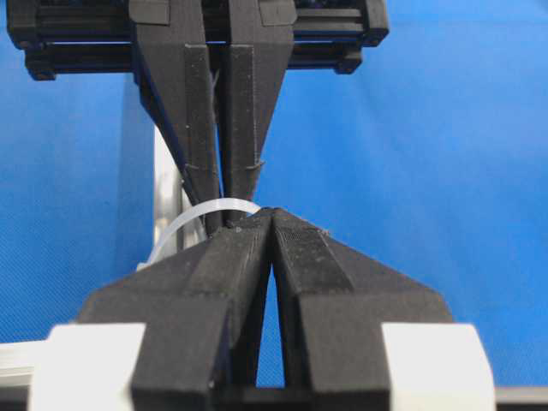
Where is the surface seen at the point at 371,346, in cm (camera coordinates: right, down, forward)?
(1.3, 1.7, 6.5)

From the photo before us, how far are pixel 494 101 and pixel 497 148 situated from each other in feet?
0.15

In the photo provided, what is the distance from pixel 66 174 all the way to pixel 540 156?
11.04 inches

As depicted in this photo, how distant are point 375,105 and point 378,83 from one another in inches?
0.93

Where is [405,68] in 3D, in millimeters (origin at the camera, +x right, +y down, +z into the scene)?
(98, -93, 380)

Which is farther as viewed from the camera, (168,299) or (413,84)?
(413,84)

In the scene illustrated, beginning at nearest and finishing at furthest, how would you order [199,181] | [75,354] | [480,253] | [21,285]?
[75,354] < [199,181] < [21,285] < [480,253]

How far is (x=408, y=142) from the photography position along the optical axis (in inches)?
13.08

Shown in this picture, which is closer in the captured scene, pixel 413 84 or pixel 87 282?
pixel 87 282

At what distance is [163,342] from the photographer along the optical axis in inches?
2.58

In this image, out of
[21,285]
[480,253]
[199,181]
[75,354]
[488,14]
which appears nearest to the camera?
[75,354]

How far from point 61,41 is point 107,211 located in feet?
0.36

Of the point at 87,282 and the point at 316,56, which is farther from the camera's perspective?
the point at 87,282

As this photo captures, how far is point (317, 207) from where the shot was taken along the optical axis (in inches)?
11.58

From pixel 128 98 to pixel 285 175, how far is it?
11.1 centimetres

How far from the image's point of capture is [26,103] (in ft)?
1.08

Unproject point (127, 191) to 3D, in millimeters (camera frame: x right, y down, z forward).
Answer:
(-74, -6, 292)

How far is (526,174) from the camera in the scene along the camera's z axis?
0.32 meters

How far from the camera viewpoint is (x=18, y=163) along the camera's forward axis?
0.30 m

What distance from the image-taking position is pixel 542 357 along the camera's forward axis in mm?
247

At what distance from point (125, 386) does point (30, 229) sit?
0.24 meters

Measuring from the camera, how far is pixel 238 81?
184mm

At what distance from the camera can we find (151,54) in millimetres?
174
